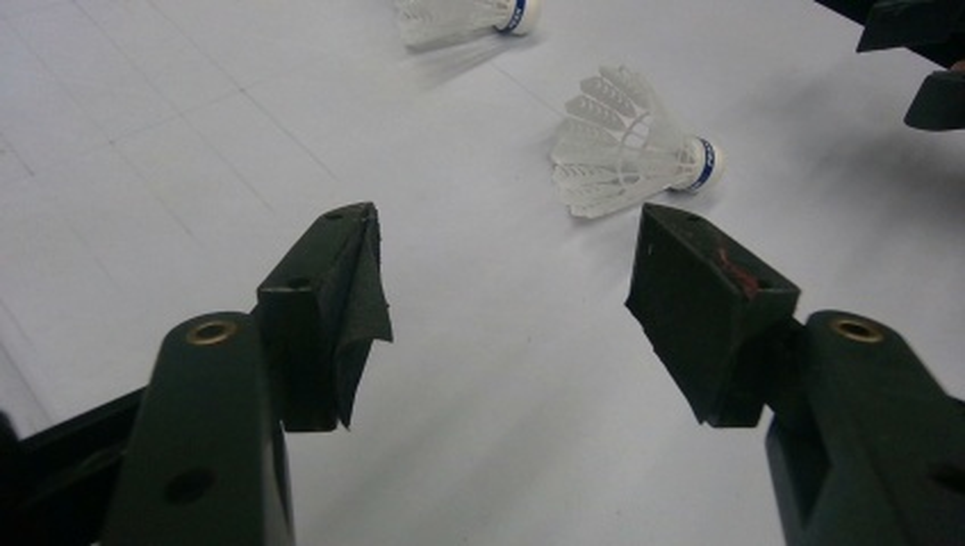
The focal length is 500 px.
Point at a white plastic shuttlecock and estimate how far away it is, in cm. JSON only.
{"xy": [624, 155], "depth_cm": 24.6}
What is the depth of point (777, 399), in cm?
7.8
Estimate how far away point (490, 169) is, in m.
0.237
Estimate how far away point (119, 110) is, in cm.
21.8
